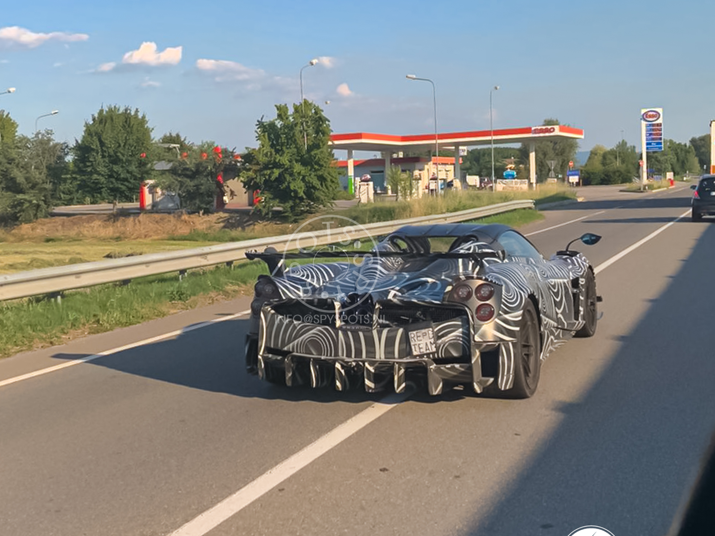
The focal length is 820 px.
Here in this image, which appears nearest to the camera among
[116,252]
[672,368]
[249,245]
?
[672,368]

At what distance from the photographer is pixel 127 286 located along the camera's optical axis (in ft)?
44.1

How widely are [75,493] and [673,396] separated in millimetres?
4356

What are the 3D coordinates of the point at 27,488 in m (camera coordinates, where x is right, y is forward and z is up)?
(-1.94, 4.75, -1.30)

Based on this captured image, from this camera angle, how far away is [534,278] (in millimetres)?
6926

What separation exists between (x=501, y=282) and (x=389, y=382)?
1.12 meters

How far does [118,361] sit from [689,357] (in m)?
5.64

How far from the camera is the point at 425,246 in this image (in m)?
7.54

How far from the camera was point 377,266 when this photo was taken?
23.4ft

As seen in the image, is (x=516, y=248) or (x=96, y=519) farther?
(x=516, y=248)

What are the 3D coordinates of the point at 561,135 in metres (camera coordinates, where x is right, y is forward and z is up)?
(17.57, 71.28, 11.41)

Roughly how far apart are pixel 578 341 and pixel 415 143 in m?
63.1

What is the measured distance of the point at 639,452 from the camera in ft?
16.5

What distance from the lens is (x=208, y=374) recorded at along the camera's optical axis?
760 centimetres

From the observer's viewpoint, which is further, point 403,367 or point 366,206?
point 366,206

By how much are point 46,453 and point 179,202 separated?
47.2 metres

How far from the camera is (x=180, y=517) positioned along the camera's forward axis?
13.8 ft

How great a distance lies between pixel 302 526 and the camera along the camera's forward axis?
404cm

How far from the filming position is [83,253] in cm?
3381

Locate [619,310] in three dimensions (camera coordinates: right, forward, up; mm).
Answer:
(3289, 10383, -540)

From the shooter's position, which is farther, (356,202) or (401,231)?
(356,202)

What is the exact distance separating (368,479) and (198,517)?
101cm

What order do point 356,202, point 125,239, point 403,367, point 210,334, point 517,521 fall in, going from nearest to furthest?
point 517,521 → point 403,367 → point 210,334 → point 125,239 → point 356,202
